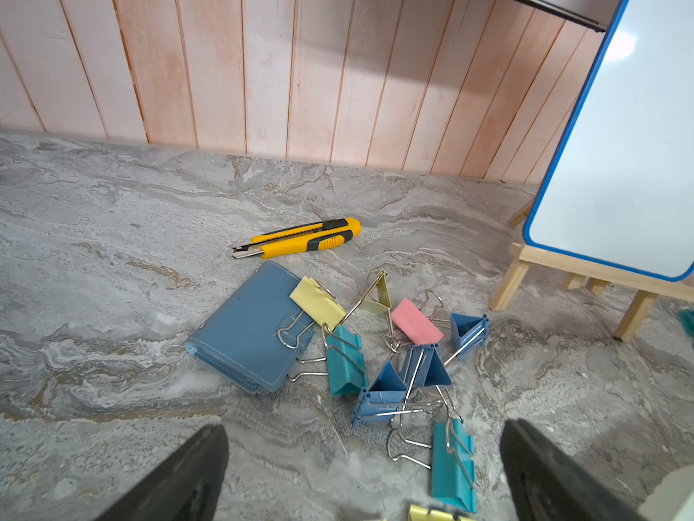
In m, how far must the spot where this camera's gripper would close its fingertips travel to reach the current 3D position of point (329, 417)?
0.152

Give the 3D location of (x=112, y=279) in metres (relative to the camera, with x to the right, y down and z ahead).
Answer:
(-0.210, 0.016, 0.274)

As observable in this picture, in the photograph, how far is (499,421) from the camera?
0.254 m

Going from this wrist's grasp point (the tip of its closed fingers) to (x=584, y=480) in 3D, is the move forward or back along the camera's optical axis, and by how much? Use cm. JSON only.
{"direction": "back", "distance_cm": 3.3}

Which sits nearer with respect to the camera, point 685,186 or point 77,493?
point 77,493

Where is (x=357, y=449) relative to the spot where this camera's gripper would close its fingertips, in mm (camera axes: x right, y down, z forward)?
(3, 82, 125)

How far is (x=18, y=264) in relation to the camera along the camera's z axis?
26.8 cm

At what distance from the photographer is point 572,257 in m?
0.288

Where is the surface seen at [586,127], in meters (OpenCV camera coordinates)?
(0.223, -0.116, 0.260)

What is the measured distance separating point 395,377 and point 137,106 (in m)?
0.478

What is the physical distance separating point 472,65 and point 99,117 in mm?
558

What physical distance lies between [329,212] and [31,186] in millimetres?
318

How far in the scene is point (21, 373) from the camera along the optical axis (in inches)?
8.44

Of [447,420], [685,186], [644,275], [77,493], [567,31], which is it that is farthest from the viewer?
[567,31]

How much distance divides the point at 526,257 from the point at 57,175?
20.40 inches

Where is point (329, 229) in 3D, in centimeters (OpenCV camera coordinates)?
(-2.0, -3.4, 35.0)

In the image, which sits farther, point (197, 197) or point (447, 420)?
point (197, 197)

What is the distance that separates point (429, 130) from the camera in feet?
1.736

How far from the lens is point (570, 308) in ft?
1.224

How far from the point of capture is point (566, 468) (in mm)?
65

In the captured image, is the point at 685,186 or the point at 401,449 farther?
the point at 685,186

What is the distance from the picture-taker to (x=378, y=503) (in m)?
0.200

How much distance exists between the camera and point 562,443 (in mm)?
251

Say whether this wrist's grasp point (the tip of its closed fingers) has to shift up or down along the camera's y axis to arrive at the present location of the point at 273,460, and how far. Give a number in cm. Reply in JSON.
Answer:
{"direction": "down", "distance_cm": 7.9}

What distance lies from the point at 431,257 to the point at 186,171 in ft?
1.111

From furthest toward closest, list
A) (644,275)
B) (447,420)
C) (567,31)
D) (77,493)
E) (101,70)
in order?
1. (567,31)
2. (101,70)
3. (644,275)
4. (447,420)
5. (77,493)

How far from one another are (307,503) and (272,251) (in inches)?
8.27
